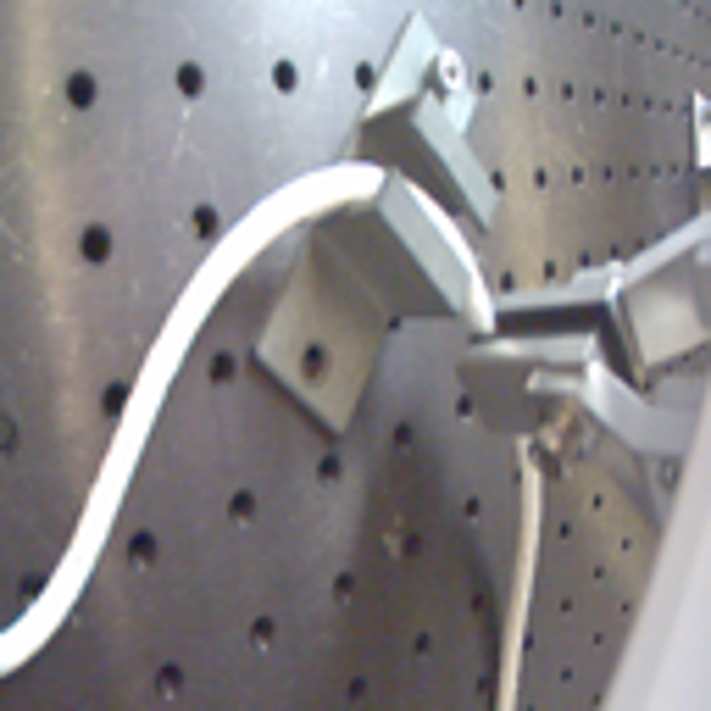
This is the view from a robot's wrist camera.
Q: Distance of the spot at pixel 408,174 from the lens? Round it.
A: about 0.14 metres
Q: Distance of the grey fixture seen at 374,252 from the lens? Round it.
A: about 0.13 metres
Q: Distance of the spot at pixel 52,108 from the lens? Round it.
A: about 0.10 metres
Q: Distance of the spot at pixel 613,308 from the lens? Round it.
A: about 0.11 metres
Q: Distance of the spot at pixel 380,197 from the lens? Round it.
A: about 0.12 metres
